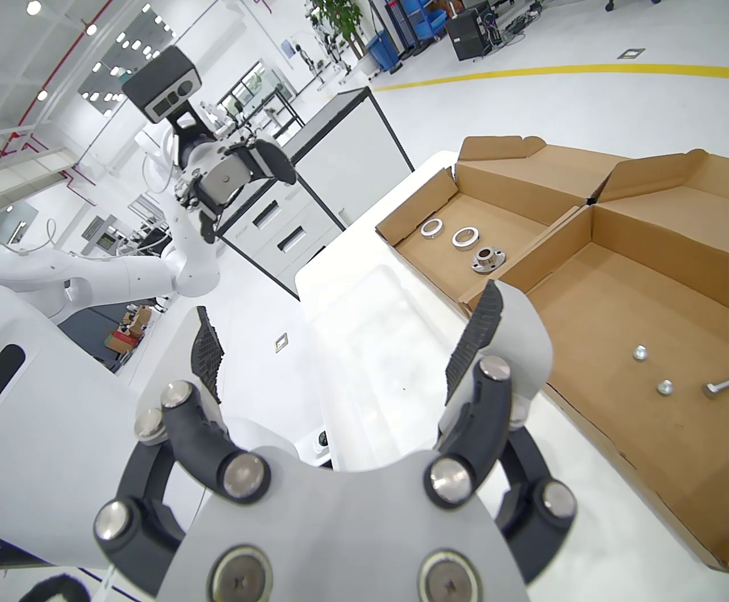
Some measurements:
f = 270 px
Give the pixel coordinates of the flanged hub. It may not be in the frame, in which case answer "skip".
x=487, y=260

In three-dimensional space, how far apart are the surface at x=451, y=49 and the surface at x=495, y=41? (in m)
1.03

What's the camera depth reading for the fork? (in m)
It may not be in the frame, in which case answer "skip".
skip

